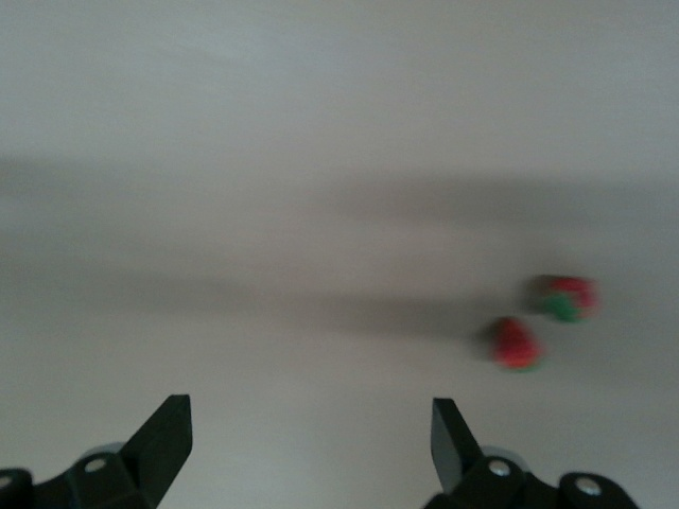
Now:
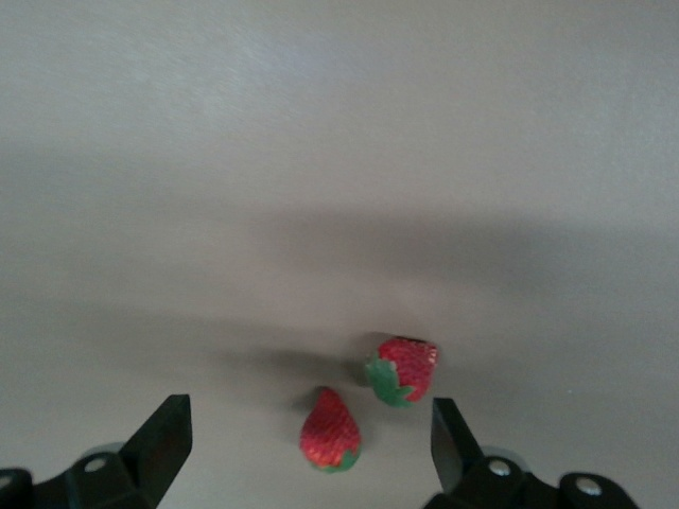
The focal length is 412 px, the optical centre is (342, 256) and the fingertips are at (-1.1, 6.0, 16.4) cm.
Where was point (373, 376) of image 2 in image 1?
[552, 304]
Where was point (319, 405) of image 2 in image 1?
[507, 329]
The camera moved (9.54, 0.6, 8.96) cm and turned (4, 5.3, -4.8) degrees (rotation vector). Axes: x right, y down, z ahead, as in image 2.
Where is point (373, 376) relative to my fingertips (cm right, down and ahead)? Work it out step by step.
Same point in image 1: (552, 304)
Lens distortion: small
Corrected for the turn = (552, 304) rotated by (-4, -5.3, 4.8) degrees = (502, 346)
Disparity in x = 502 - 373 = 129 px
Pixels from centre = 502 - 342 = 160 px
Depth = (focal length * move right - pixels from centre * move ahead) / disparity = (412 * 9.54 - 160 * 8.96) / 129 = (3930.48 - 1433.6) / 129 = 2496.88 / 129 = 19.4 cm
Right of the camera = (x - centre x) * depth / focal length = (373 - 342) * 19.4 / 412 = 1.5 cm
Down from the camera = (y - centre y) * depth / focal length = (376 - 256) * 19.4 / 412 = 5.7 cm
Offset = (right, down, depth) - fingertips = (1.5, 5.7, 19.4) - (-1.1, 6.0, 16.4) = (2.6, -0.3, 3.0) cm
Would closing now pinch that exact spot? no
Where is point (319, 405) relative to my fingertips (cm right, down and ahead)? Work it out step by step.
Same point in image 1: (507, 329)
Lens distortion: small
Corrected for the turn = (507, 329) rotated by (-4, -5.3, 4.8) degrees = (459, 368)
Disparity in x = 459 - 319 = 140 px
Pixels from centre = 459 - 342 = 117 px
Depth = (focal length * move right - pixels from centre * move ahead) / disparity = (412 * 9.54 - 117 * 8.96) / 140 = (3930.48 - 1048.32) / 140 = 2882.16 / 140 = 20.6 cm
Right of the camera = (x - centre x) * depth / focal length = (319 - 342) * 20.6 / 412 = -1.2 cm
Down from the camera = (y - centre y) * depth / focal length = (405 - 256) * 20.6 / 412 = 7.5 cm
Offset = (right, down, depth) - fingertips = (-1.2, 7.5, 20.6) - (-1.1, 6.0, 16.4) = (-0.1, 1.5, 4.2) cm
Would closing now pinch that exact spot? no
